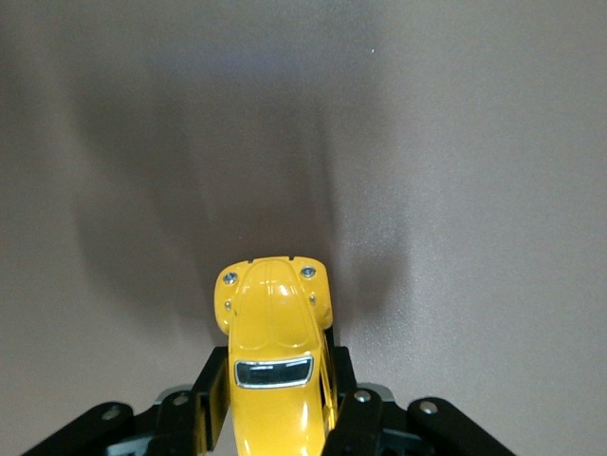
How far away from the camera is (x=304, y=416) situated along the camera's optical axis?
0.410 ft

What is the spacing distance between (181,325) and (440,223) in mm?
121

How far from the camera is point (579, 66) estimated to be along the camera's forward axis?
0.456 ft

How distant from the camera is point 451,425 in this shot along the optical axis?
0.100 m

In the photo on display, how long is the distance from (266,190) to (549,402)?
0.515 ft

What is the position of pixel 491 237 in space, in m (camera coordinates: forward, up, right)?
(0.152, -0.004, 0.077)

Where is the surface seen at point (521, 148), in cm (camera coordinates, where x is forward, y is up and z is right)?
(14.5, 3.2, 8.6)

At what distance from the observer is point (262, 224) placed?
155 millimetres

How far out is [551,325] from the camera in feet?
0.514

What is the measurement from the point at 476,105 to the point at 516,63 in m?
0.021

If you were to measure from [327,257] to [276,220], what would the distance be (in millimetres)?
27

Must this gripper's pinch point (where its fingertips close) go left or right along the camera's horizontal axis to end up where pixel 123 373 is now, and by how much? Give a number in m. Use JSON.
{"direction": "left", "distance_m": 0.074}

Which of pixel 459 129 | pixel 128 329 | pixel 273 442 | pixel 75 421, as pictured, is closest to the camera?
pixel 75 421

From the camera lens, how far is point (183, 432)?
0.092m

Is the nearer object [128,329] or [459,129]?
[459,129]

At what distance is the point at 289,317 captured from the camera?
5.15 inches

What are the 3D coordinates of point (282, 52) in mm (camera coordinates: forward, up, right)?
(143, 69, -9)

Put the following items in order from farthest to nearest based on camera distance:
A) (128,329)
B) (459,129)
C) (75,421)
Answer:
(128,329), (459,129), (75,421)

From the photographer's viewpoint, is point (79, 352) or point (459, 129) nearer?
point (459, 129)

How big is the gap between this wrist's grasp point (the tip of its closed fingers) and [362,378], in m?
0.037

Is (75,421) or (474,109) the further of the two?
(474,109)

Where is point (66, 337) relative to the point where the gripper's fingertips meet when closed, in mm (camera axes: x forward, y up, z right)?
(4, 10, -100)

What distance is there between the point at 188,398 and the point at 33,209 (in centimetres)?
11.1

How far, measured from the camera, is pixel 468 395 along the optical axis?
164 millimetres

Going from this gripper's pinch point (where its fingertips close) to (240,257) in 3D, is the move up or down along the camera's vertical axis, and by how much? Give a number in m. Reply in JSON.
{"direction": "up", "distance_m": 0.048}

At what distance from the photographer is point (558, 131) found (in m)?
0.143

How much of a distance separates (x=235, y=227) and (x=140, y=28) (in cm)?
8.7
